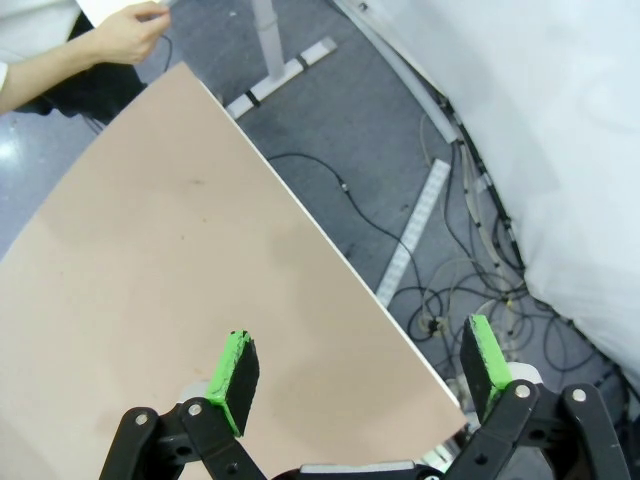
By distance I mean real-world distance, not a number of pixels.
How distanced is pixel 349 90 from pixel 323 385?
1.358 metres

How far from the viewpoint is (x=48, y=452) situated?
0.362 m

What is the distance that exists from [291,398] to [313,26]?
1.528 meters

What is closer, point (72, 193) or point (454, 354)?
point (72, 193)

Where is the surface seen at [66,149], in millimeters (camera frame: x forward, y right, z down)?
(1198, -1076, -406)

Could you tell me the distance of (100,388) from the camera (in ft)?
1.187

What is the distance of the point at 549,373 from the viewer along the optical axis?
1720 mm

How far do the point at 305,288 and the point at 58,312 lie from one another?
31.4 centimetres

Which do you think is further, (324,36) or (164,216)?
(324,36)

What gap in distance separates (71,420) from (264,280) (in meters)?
0.341

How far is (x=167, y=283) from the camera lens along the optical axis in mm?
365

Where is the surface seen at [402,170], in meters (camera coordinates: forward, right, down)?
(1.485, 0.325, -0.324)

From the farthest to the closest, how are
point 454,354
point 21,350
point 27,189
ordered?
point 454,354
point 27,189
point 21,350

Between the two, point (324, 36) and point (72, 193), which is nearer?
point (72, 193)

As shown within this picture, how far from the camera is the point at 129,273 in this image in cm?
36.4

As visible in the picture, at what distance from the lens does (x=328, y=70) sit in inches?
56.74

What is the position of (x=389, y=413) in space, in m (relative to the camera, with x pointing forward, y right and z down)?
(0.372, 0.071, 0.185)

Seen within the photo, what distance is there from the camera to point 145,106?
0.364m

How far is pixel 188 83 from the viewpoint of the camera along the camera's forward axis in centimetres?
36.5

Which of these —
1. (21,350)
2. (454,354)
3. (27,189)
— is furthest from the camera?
(454,354)

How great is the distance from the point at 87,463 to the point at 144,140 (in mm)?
442

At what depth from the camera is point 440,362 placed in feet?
5.342

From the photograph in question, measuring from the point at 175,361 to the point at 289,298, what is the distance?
0.488ft
